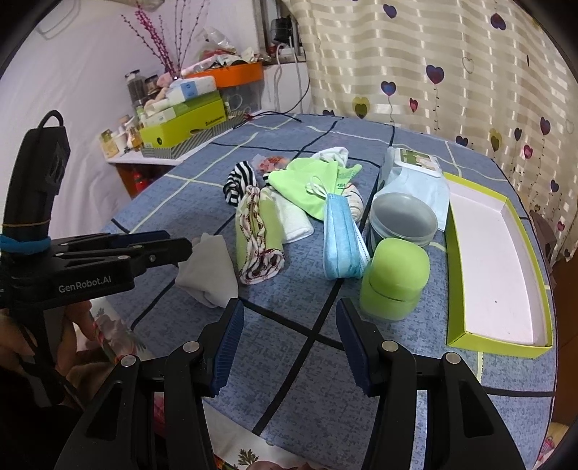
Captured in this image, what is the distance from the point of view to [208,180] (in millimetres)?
385

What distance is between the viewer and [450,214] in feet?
0.74

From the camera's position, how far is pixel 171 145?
0.54 metres

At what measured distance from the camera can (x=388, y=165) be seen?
0.27 metres

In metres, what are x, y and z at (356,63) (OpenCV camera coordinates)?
(0.205, -0.550, 0.480)

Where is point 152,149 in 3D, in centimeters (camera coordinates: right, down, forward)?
(-41.8, -29.8, 54.7)

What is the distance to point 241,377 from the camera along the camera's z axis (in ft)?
0.52

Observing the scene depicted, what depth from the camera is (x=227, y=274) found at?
7.51 inches

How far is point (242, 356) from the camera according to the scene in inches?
6.73

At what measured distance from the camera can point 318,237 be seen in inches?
10.15

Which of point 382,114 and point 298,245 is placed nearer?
point 298,245

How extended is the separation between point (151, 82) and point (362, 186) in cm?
120.5

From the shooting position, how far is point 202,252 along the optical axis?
0.644 ft

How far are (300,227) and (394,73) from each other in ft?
1.96

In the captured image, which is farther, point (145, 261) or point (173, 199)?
point (173, 199)

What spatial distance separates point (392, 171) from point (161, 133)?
60.1 cm

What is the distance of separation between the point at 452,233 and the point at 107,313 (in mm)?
438

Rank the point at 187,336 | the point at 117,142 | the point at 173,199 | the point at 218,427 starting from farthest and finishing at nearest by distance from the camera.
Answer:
the point at 117,142
the point at 173,199
the point at 187,336
the point at 218,427

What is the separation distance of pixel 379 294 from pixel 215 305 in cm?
14.8

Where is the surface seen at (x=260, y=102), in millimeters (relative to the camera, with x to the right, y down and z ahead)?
(-115, -603, 792)

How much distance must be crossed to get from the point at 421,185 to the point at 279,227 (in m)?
0.17

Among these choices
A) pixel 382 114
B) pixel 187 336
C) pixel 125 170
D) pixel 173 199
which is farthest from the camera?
pixel 125 170

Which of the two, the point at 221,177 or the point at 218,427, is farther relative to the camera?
the point at 221,177
